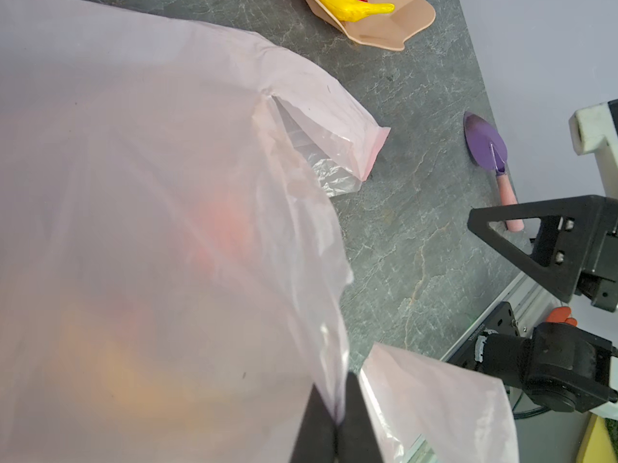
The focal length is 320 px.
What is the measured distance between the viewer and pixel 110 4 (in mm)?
262

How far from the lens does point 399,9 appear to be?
39.0 cm

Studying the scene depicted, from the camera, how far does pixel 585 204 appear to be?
7.32 inches

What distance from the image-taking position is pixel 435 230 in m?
0.453

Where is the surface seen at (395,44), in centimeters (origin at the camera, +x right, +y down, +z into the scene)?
(10.2, -20.7, 36.5)

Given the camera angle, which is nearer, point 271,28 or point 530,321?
point 271,28

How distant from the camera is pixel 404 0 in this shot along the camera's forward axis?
1.294ft

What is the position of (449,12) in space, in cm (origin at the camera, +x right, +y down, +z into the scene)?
(24.9, -36.3, 53.9)

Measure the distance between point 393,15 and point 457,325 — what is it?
397 millimetres

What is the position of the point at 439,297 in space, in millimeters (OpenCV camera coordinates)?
(180, 83, 443)

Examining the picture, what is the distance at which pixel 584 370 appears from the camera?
13.17 inches

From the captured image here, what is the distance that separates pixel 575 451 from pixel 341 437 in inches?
31.06

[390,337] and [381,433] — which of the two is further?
[390,337]

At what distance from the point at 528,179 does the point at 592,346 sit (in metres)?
0.358

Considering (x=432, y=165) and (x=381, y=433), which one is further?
(x=432, y=165)

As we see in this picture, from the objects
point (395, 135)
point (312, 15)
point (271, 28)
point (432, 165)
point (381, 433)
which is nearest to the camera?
point (381, 433)

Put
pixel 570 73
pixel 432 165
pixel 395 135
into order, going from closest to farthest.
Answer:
pixel 395 135 < pixel 432 165 < pixel 570 73

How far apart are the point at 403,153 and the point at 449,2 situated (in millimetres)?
324

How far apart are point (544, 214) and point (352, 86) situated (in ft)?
0.890

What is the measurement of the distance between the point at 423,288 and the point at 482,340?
123mm

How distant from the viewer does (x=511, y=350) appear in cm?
41.2

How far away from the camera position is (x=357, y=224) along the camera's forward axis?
1.242ft

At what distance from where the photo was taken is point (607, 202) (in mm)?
184
